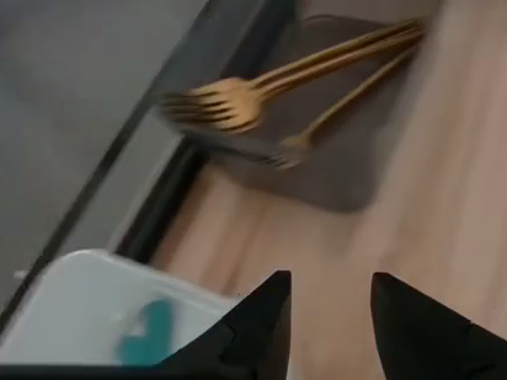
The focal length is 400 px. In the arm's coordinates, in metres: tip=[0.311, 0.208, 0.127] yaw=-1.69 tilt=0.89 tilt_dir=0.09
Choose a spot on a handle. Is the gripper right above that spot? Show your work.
Handle: pixel (406, 25)
Where the gripper would land: (380, 373)
Offset right in the picture ≈ 0.048 m
Offset up in the picture ≈ 0.244 m
Picture right, in the arm's axes = (cos(yaw), sin(yaw)) = (cos(-1.69), sin(-1.69)) = (-0.119, -0.993)
Picture up, in the arm's axes = (-sin(yaw), cos(yaw)) = (0.993, -0.119)
Move = offset right × picture right + offset up × picture up = 0.048 × (-0.119, -0.993) + 0.244 × (0.993, -0.119) = (0.237, -0.077) m
Goal = tip + move = (0.311, 0.208) + (0.237, -0.077) = (0.548, 0.131) m
Length of the move = √(0.237² + (-0.077)²) = 0.249 m
Lined up (within 0.02 m)? 0.249 ≥ 0.02, so no
